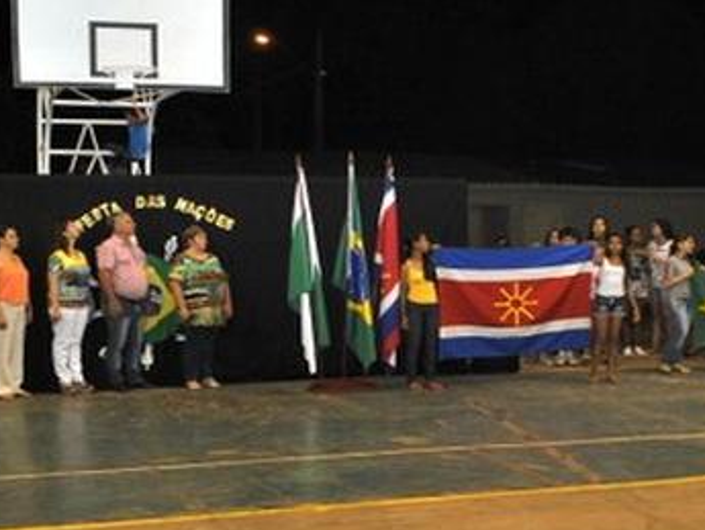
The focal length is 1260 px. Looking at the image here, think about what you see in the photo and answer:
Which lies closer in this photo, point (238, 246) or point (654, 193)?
point (238, 246)

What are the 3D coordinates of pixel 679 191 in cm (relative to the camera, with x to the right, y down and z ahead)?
(817, -184, 3102)

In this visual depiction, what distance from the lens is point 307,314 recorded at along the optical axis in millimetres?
13104

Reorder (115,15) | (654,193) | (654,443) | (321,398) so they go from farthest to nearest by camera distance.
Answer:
(654,193)
(115,15)
(321,398)
(654,443)

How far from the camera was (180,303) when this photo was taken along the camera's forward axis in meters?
12.8

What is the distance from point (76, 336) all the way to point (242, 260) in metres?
1.99

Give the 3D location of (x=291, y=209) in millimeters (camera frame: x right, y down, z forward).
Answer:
(-664, -601, 13797)

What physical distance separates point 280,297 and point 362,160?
63.1 feet

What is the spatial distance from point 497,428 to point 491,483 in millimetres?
2172

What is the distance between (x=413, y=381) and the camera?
13300 millimetres

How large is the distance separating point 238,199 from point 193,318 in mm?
1504

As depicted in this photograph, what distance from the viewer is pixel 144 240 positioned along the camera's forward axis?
13.3m

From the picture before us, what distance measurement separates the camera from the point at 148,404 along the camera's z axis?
12.1 metres

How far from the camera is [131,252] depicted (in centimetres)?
1263

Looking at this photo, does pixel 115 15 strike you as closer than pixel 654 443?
No

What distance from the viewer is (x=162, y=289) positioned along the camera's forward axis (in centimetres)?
1317

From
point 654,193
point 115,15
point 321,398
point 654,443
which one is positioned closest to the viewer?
point 654,443

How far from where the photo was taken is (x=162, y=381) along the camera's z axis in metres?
13.4

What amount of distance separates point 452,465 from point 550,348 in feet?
17.9

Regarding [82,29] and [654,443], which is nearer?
[654,443]

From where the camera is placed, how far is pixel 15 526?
7439mm

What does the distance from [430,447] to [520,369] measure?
16.2 ft

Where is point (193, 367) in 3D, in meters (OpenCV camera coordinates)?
(-1.64, 1.06, 13.14)
